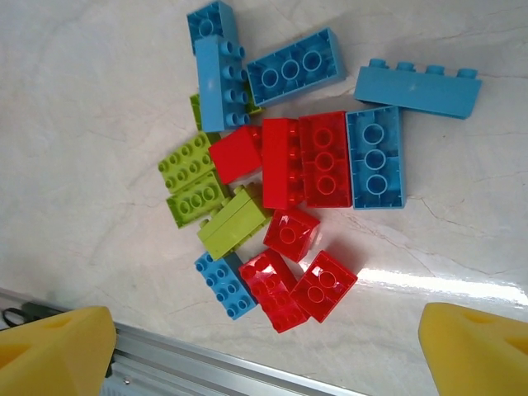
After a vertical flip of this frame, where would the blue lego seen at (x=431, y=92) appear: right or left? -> right
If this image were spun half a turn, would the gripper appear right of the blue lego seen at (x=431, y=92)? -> yes
